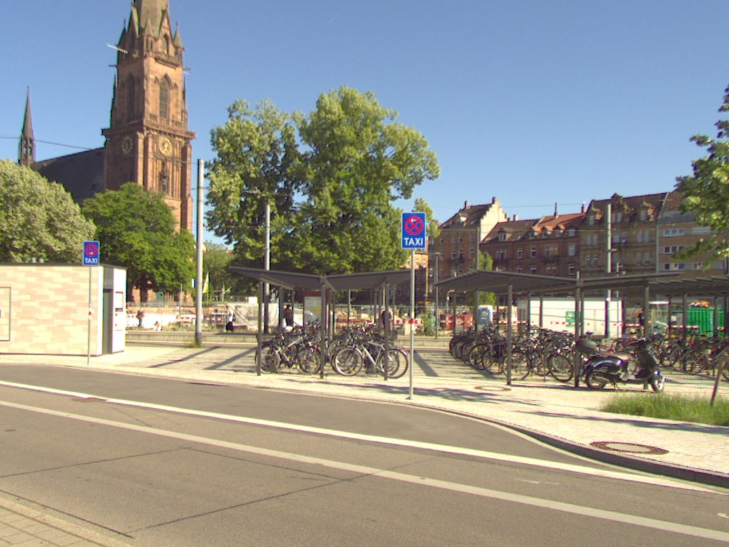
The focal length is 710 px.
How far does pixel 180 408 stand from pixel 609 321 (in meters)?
42.0

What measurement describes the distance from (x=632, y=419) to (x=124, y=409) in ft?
25.9

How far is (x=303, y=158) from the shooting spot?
66.1 metres

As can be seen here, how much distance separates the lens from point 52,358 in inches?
824

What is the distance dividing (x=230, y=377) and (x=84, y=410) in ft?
19.5

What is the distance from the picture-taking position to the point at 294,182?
217 ft

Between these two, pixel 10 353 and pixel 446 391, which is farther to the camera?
pixel 10 353

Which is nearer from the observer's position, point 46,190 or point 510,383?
point 510,383

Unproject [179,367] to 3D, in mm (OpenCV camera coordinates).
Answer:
(-5182, 2548, 19231)

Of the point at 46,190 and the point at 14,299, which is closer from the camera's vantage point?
the point at 14,299

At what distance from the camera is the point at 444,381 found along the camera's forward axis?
56.3 feet

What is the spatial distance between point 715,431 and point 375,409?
4.65 metres

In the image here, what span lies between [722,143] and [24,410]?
11528 mm

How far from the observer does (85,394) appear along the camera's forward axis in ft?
41.2

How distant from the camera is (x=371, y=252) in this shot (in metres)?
58.2

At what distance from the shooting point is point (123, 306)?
2367 cm

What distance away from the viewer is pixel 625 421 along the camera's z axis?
1107cm

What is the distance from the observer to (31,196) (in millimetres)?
68739

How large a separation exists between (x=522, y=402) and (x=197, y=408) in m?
6.05

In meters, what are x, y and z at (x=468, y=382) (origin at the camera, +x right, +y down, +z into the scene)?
(2.40, 2.51, 17.15)

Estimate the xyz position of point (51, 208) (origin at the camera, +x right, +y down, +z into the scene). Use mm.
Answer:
(-32452, -6513, 70038)

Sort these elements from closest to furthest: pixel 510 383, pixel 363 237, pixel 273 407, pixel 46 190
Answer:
1. pixel 273 407
2. pixel 510 383
3. pixel 363 237
4. pixel 46 190

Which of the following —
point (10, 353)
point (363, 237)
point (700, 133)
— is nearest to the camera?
point (700, 133)
